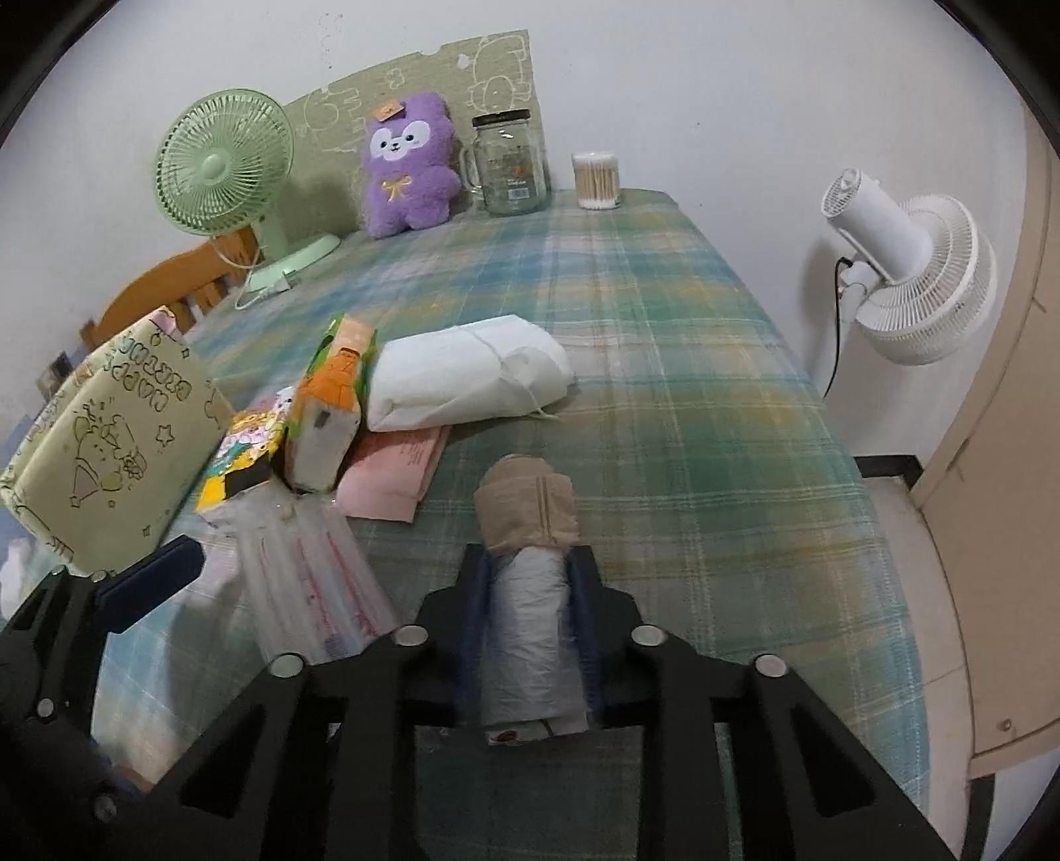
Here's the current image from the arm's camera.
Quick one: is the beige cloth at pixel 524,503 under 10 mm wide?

No.

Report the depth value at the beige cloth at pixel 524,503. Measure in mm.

124

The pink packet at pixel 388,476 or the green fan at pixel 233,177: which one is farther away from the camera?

green fan

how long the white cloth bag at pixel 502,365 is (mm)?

84

